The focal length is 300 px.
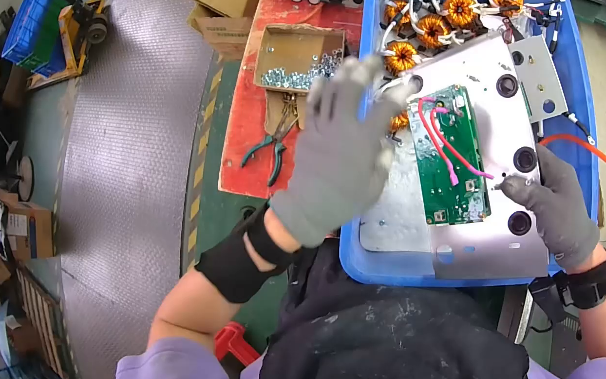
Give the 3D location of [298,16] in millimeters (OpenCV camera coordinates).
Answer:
(-23, -407, 629)

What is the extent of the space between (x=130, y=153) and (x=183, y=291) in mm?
1698

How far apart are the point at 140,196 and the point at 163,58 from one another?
85.2cm

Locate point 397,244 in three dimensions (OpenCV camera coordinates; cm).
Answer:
(17.9, 11.0, 55.3)

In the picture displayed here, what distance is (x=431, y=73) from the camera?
319 mm

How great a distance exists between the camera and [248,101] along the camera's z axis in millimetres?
649

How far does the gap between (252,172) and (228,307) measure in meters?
0.382

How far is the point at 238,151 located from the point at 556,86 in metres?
0.652

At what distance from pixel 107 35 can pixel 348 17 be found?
2.194 meters

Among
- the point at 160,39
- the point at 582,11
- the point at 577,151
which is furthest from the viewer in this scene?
the point at 160,39

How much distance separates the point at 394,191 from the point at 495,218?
0.296 m

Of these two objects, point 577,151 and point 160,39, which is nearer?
point 577,151

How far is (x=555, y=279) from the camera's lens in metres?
0.229

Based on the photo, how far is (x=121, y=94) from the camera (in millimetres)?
1695

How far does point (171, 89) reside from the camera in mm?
1598

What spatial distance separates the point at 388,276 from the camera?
38.6 cm

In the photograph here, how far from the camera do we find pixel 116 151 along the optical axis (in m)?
1.677

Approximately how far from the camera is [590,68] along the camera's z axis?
1.761 feet

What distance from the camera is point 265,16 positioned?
2.135ft

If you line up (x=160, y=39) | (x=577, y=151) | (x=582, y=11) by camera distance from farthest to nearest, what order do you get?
(x=160, y=39)
(x=582, y=11)
(x=577, y=151)

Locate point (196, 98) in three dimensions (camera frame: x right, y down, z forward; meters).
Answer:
(-0.613, -0.483, 1.546)
